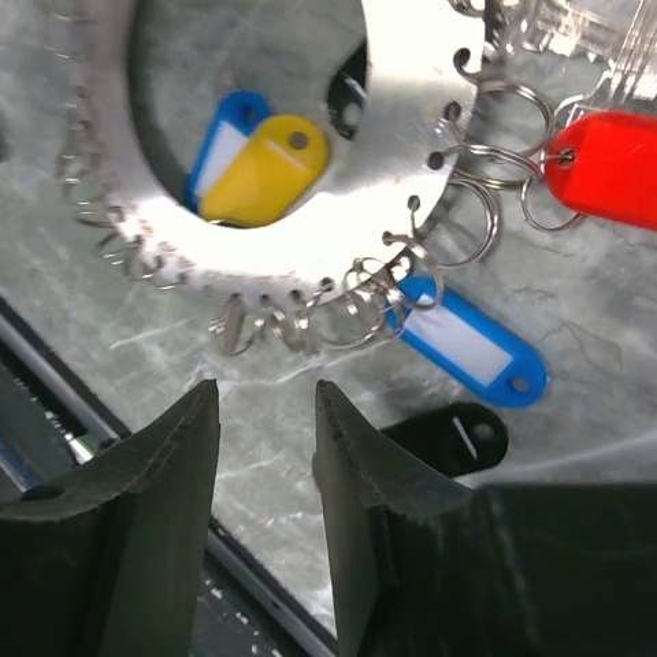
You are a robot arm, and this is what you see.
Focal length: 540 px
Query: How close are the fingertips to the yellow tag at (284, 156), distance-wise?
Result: 0.067 meters
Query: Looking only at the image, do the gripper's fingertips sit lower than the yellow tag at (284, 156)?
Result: yes
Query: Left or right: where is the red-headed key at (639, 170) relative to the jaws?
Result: right
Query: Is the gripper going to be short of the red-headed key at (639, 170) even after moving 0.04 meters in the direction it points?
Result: no
